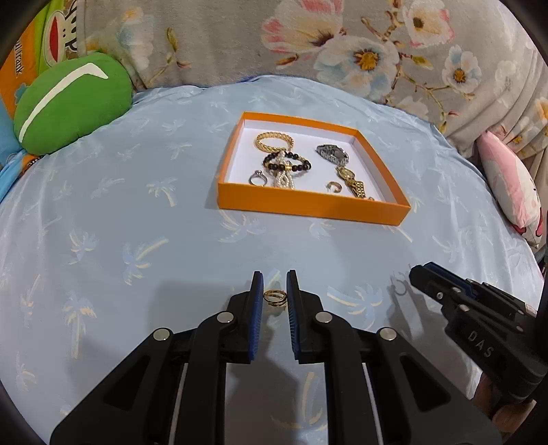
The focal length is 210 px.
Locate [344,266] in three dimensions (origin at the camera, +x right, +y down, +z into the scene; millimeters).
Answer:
(61, 39, 174)

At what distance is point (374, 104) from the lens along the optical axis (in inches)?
17.55

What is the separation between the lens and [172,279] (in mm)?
143

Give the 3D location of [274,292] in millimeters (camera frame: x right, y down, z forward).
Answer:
(0, 49, 143)

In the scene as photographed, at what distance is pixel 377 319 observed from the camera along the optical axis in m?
0.141

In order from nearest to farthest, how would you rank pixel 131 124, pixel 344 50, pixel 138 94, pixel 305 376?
pixel 305 376 < pixel 131 124 < pixel 344 50 < pixel 138 94

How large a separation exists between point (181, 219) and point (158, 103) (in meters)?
0.329

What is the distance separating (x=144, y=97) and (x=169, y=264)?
0.506m

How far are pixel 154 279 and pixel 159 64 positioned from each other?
0.535 metres

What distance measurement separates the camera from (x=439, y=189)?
0.962ft

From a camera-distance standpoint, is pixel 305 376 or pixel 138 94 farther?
pixel 138 94

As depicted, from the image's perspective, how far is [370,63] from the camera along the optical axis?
37.1 cm

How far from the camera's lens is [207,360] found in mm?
54

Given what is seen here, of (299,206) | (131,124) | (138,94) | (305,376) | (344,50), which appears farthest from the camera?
(138,94)

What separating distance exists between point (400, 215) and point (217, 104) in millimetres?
381

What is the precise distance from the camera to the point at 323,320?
0.247 feet

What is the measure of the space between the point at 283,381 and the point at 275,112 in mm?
419

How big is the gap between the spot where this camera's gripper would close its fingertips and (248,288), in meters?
0.030

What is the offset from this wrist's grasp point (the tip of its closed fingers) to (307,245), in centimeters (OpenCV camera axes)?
(3.0, -1.4, 5.5)

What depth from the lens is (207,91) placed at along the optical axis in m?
0.398

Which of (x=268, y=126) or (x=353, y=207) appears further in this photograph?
(x=268, y=126)

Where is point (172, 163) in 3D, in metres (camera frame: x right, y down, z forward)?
(-0.132, -0.077, 0.244)

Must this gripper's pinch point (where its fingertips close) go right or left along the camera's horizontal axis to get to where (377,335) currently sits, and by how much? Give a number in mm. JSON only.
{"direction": "right", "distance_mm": 39}

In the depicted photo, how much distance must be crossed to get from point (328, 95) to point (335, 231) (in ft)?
1.241

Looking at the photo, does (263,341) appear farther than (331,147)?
No

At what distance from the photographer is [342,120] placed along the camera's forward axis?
38.7 centimetres

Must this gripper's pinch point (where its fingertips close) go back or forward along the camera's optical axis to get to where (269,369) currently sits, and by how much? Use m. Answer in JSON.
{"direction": "back", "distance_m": 0.020}
